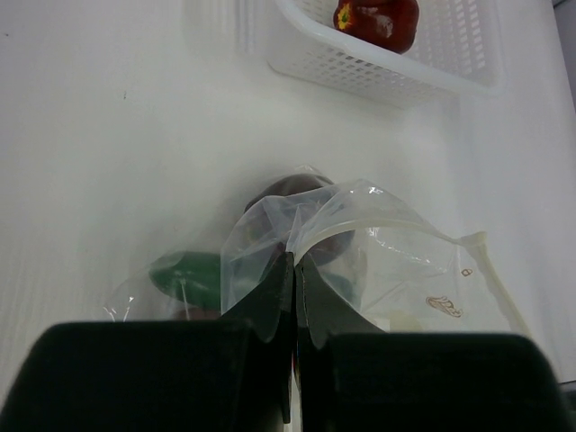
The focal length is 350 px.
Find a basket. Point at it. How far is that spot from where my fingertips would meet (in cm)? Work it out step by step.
Where the fingertips would meet: pixel (294, 261), depth ≈ 14.9 cm
Basket: pixel (454, 56), depth ≈ 39.9 cm
Forward = object depth - fingertip depth = 39.9 - 14.9 = 25.0 cm
Right of the fingertips ≈ 18.5 cm
Down from the fingertips ≈ -20.3 cm
Straight-line distance = sqrt(forward^2 + right^2 + down^2) = sqrt(25.0^2 + 18.5^2 + (-20.3)^2) = 37.1 cm
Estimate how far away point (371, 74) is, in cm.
33.2
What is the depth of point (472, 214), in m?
0.45
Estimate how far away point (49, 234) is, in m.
0.24
